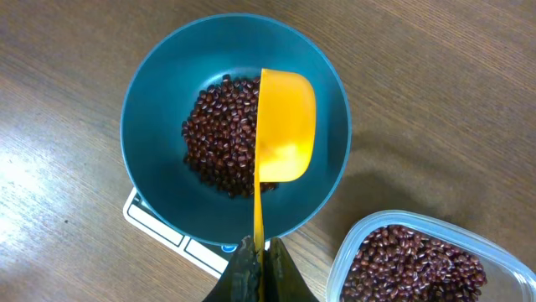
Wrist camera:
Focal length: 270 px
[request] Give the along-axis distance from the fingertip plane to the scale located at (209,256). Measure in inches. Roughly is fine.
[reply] About 5 inches along the axis.
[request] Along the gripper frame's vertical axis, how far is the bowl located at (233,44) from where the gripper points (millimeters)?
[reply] You'd move 57 millimeters up.
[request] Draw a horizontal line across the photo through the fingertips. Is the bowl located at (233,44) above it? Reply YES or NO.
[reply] YES.
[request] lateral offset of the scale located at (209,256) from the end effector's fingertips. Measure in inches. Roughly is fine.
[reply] I'd say 2 inches left.
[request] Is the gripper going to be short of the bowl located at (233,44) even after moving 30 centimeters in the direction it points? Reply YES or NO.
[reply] NO
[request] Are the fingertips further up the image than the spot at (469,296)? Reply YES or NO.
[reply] YES.
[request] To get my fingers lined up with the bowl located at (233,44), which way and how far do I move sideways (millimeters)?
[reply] Looks like 28 millimeters left.
